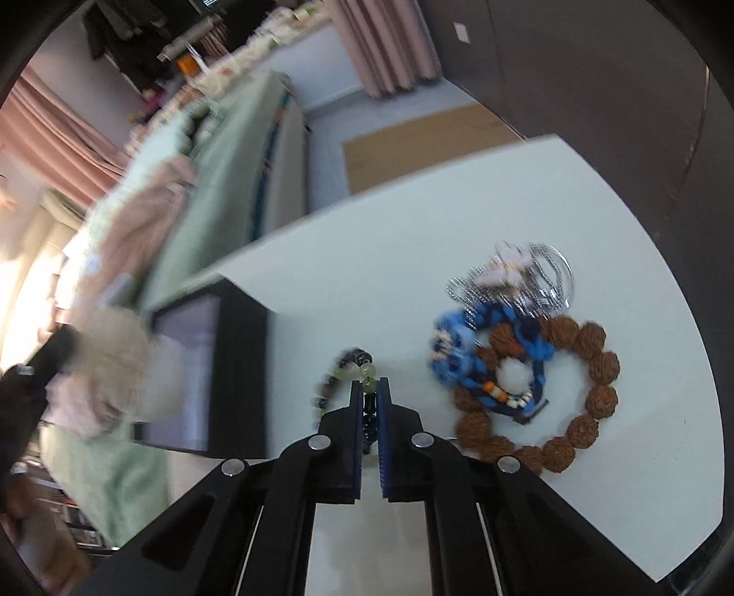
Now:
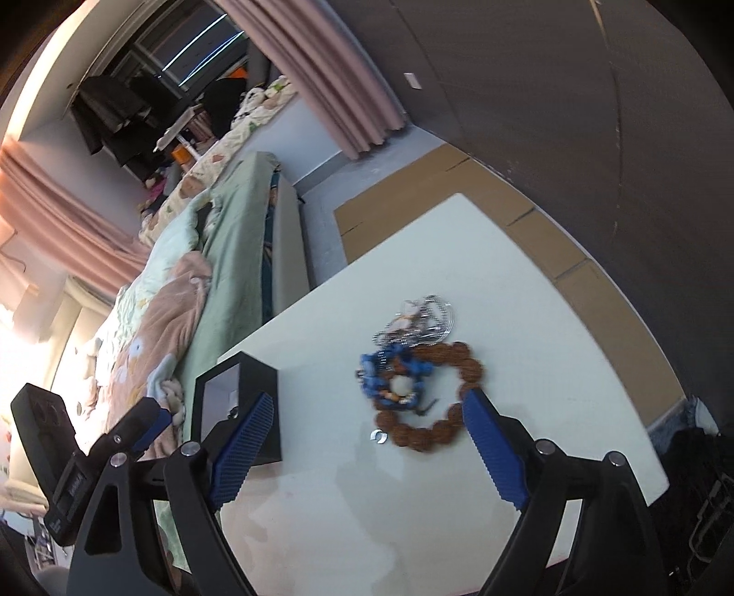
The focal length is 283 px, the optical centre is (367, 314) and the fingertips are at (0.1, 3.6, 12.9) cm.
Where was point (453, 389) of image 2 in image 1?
[570, 389]
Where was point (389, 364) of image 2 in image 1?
[480, 336]
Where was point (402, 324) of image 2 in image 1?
[511, 277]
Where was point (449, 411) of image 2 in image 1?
[572, 426]
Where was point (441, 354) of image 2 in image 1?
[570, 335]
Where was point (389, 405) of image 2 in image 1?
[493, 406]
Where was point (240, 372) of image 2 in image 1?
[221, 309]
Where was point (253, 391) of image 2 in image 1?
[235, 338]
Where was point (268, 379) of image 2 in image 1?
[256, 324]
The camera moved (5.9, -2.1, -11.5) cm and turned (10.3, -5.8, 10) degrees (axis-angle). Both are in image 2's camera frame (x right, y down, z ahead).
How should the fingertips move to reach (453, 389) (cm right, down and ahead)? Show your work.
Match in image 1: (570, 389)
Lens distortion: too large to triangulate
Estimated depth ≈ 21.4 cm
Right of the camera ≈ 6.9 cm
Down from the camera ≈ 6.0 cm
From the fingertips = (right, down, depth) − fingertips = (6.9, 6.0, 21.4) − (0.1, 3.6, 12.9) = (6.8, 2.4, 8.5) cm
Would the fingertips close on that exact spot? no
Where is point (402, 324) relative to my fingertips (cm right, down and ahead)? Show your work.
Match in image 1: (511, 277)
Lens distortion: large, but it has little effect on this depth
Corrected for the turn = (511, 277) rotated by (-10.3, 5.8, -10) degrees = (542, 299)
Parallax in x = 542 − 402 = 140 px
Pixels from centre = 542 − 367 = 175 px
Depth = (focal length × move right − pixels from centre × move ahead) ÷ parallax = (283 × 5.9 − 175 × (-11.5)) ÷ 140 = (1669.7 − (-2012.5)) ÷ 140 = 3682.2 ÷ 140 = 26.3 cm
Right of the camera = (x − centre x) × depth ÷ focal length = (402 − 367) × 26.3 ÷ 283 = 3.3 cm
Down from the camera = (y − centre y) × depth ÷ focal length = (324 − 314) × 26.3 ÷ 283 = 0.9 cm
From the fingertips = (right, down, depth) − fingertips = (3.3, 0.9, 26.3) − (0.1, 3.6, 12.9) = (3.2, -2.7, 13.4) cm
Would the fingertips close on that exact spot? no
